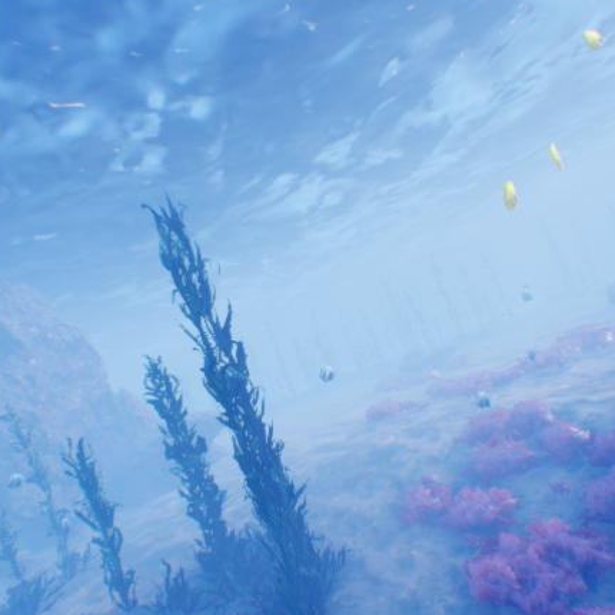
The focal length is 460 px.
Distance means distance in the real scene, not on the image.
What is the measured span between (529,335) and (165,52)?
26894 millimetres

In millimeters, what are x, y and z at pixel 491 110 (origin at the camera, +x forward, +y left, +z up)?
(26009, -9851, 10545)

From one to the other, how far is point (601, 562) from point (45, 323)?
24.7 m

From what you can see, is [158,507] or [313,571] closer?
[313,571]

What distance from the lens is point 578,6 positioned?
62.0 ft

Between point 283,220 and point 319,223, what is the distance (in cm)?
472

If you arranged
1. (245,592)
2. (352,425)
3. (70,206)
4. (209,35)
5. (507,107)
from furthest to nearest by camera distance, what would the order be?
(507,107), (352,425), (70,206), (209,35), (245,592)

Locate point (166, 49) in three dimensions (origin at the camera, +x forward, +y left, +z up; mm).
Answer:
(12456, 3812, 6854)

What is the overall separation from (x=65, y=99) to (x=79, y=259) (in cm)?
1275

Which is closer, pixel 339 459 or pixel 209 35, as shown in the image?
pixel 209 35

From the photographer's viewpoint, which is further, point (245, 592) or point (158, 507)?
point (158, 507)

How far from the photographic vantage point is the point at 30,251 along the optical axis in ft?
67.7

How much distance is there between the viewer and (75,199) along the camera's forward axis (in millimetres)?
17878

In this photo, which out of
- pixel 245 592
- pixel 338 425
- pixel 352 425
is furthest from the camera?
pixel 338 425

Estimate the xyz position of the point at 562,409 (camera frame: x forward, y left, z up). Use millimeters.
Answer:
(12834, -6973, -2861)

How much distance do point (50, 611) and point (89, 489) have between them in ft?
13.1

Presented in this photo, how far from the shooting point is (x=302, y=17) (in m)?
13.4

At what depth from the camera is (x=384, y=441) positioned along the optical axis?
16325 mm

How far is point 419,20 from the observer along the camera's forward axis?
15.7 meters

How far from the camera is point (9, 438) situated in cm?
1771

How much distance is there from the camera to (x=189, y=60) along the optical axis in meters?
13.2

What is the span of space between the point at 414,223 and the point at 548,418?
37755mm

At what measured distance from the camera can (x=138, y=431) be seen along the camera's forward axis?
25.2 meters
